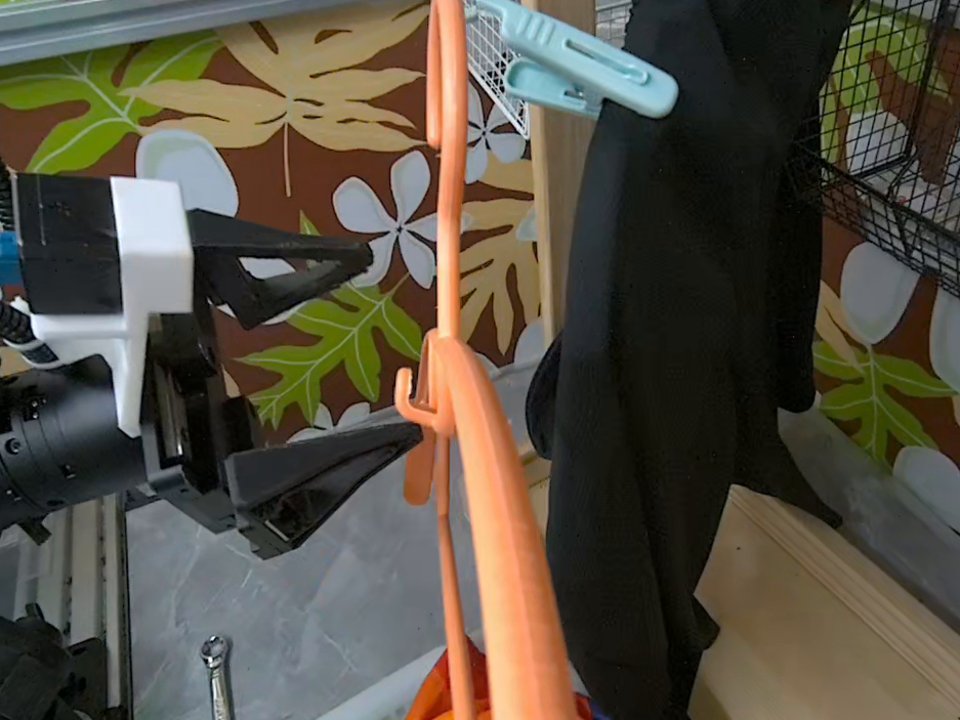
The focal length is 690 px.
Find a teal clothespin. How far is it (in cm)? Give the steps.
Position in the image: (573, 70)
Opposite edges: (538, 104), (572, 27)
Size in pixels = sqrt((572 - 538)**2 + (104 - 27)**2) = 84 px
Real size ~ 2.6 cm
Distance = focal length * real size / size in pixels = 690 * 2.6 / 84 = 21.4 cm
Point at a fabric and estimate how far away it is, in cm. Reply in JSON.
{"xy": [675, 360], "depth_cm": 29.2}
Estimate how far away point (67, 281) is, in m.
0.204
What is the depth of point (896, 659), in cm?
55.5
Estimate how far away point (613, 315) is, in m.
0.236
